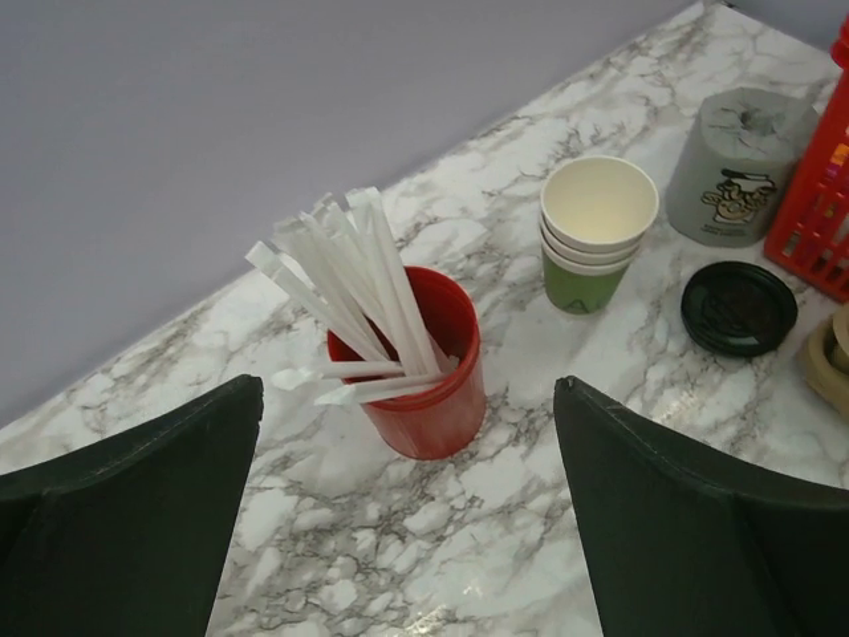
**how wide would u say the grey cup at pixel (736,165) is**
Roughly 92 mm.

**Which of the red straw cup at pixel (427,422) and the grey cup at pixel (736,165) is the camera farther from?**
The grey cup.

